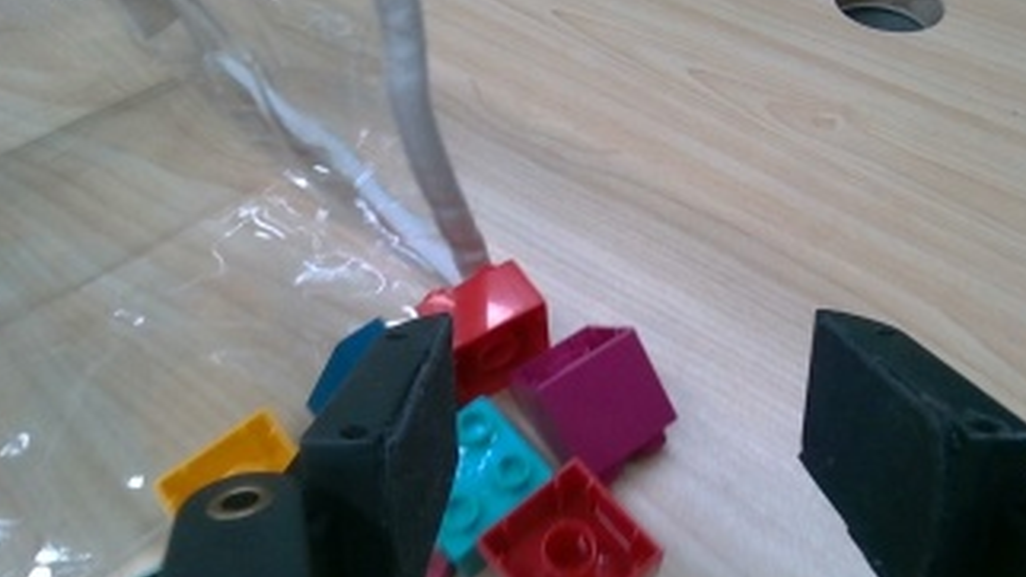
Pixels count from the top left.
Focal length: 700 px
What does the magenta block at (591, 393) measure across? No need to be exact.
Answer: 0.03 m
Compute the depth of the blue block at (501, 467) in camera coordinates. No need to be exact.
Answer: 0.17 m
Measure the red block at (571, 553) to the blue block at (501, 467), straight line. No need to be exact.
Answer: 0.03 m
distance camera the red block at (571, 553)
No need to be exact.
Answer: 0.16 m
